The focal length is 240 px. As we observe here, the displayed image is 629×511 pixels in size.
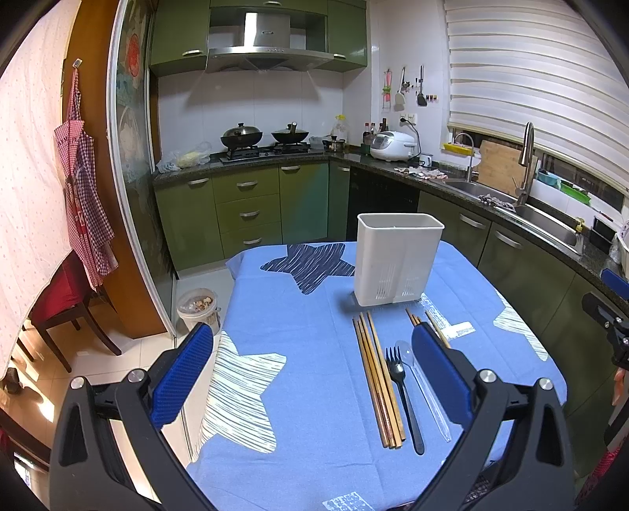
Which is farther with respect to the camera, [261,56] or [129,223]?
[261,56]

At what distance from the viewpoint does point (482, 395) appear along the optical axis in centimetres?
5.6

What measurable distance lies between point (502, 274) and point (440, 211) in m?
0.40

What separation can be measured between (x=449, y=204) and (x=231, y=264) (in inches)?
35.45

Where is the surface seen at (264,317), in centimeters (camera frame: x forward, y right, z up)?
(41.3, -8.4, -10.4)

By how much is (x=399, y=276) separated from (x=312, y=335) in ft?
0.59

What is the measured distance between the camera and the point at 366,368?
0.32m

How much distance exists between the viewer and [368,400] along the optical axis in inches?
10.75

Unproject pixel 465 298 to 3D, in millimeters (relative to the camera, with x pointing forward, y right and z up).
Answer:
(440, 329, -86)

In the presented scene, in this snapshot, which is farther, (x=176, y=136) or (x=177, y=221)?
(x=176, y=136)

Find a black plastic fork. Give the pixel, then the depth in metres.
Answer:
(403, 393), 0.276 metres

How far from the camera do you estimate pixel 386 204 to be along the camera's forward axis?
130.4 cm

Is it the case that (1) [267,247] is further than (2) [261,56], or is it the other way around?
(2) [261,56]

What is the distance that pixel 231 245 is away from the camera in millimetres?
1757

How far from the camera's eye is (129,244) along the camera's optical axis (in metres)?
0.88

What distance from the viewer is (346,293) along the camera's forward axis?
470 millimetres

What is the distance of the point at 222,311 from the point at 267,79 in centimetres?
193.4

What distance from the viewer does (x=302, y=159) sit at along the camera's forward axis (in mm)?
1652
